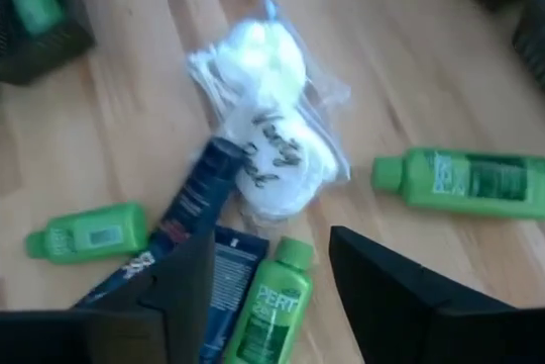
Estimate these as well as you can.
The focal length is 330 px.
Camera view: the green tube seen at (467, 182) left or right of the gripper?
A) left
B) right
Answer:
B
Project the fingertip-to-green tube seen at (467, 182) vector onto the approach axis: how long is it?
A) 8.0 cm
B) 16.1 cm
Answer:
A
